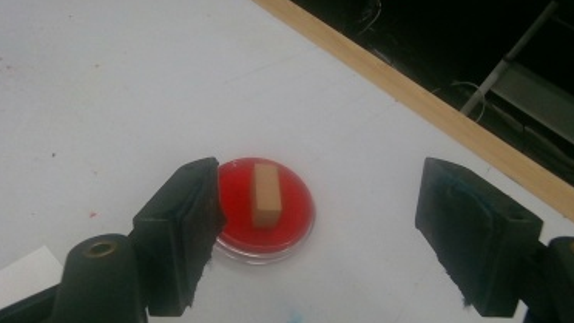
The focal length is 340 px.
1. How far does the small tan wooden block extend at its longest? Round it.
0.04 m
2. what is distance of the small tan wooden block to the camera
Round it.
0.20 m
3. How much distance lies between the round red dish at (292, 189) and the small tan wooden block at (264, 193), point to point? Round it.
0.04 m
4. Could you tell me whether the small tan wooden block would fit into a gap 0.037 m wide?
yes
